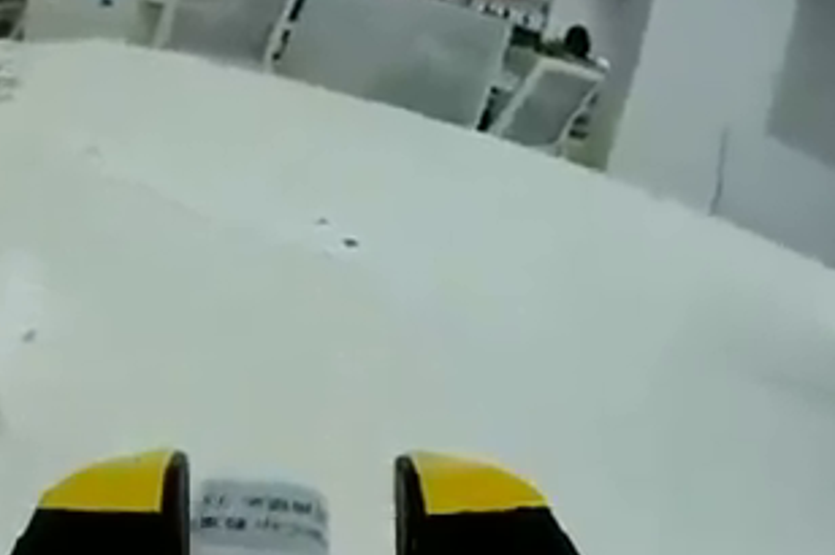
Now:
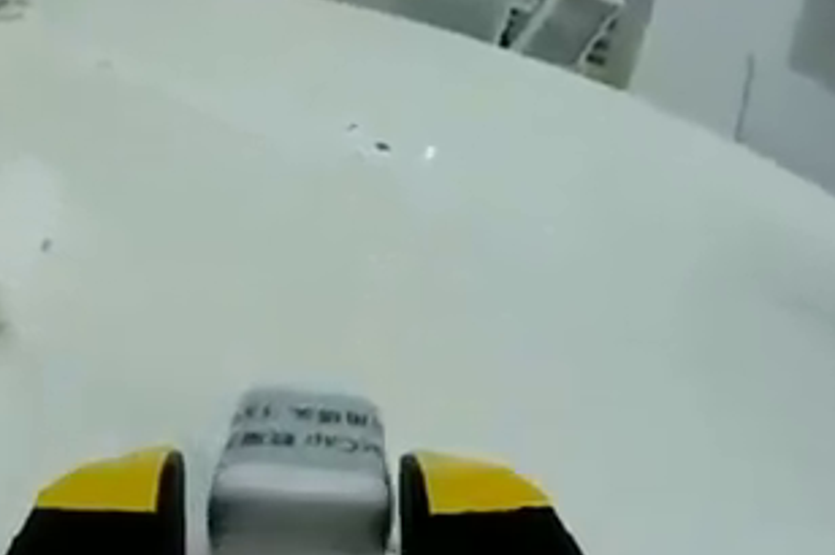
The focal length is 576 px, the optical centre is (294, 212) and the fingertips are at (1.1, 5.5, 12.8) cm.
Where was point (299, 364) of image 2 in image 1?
[259, 451]
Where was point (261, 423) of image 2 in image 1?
[215, 509]
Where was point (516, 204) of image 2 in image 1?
[481, 294]
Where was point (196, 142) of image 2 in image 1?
[173, 235]
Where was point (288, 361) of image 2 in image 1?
[250, 447]
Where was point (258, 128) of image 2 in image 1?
[234, 222]
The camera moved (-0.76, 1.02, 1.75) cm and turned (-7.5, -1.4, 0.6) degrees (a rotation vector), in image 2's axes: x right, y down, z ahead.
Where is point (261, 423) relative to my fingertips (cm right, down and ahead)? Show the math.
Match in image 1: (215, 509)
Lens distortion: too large to triangulate
Depth by eye ~ 10.7 cm
Right of the camera ~ -0.7 cm
Down from the camera ~ 4.1 cm
From the fingertips = (right, down, depth) - fingertips = (-0.7, 4.1, 10.7) - (1.1, 5.5, 12.8) = (-1.8, -1.4, -2.1) cm
Is that point where the fingertips would close? maybe
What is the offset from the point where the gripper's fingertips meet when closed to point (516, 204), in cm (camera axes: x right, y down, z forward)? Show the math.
Match in image 1: (481, 294)
Lens distortion: too large to triangulate
Depth by eye ~ 34.4 cm
Right of the camera ~ 14.0 cm
Down from the camera ~ -0.5 cm
From the fingertips = (right, down, depth) - fingertips = (14.0, -0.5, 34.4) - (1.1, 5.5, 12.8) = (12.9, -6.0, 21.6) cm
Is that point where the fingertips would close? no
